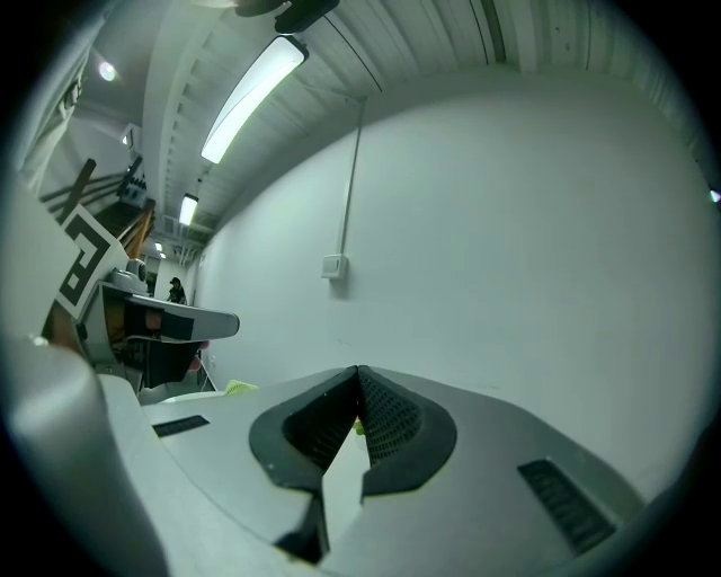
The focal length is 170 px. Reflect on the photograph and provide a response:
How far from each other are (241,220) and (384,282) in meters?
1.869

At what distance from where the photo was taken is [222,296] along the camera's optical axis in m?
1.499

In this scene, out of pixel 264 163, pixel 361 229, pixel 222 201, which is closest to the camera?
pixel 361 229

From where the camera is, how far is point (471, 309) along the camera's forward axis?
38.7 centimetres

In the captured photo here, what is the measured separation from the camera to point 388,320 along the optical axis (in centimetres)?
50.8

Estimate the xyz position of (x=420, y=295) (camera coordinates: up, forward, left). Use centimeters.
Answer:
(-2.4, 46.7, -17.4)

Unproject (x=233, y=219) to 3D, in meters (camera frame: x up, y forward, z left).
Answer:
(0.893, 1.839, 1.642)

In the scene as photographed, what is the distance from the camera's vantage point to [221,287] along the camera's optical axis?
158.7 cm

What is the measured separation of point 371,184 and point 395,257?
0.357m

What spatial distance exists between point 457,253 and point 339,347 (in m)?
0.489

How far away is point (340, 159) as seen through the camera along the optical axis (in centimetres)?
79.2

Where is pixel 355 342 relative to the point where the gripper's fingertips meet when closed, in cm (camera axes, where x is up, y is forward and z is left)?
(-13.0, 45.0, 0.7)

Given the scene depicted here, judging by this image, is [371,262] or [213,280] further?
[213,280]

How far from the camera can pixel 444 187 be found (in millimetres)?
472

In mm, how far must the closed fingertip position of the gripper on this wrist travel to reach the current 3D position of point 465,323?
398

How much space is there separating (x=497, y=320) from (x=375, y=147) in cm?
85.6

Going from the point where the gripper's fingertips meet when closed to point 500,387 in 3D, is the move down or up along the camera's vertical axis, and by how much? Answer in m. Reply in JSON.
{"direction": "down", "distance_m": 0.190}

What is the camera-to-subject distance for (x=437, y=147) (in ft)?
1.642

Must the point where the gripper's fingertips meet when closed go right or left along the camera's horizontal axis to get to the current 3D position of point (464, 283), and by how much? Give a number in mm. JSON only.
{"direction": "right", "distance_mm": 283}

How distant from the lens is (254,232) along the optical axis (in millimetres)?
1256

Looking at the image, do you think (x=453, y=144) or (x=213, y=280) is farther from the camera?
(x=213, y=280)

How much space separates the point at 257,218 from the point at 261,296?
2.550 ft

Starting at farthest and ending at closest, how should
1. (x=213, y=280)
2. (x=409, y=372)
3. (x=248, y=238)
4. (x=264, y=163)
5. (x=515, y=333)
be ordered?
(x=213, y=280)
(x=264, y=163)
(x=248, y=238)
(x=409, y=372)
(x=515, y=333)

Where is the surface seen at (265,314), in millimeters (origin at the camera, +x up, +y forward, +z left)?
(-160, 910, 548)

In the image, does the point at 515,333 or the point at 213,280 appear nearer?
the point at 515,333

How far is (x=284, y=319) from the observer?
0.794 meters

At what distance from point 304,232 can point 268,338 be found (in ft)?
1.981
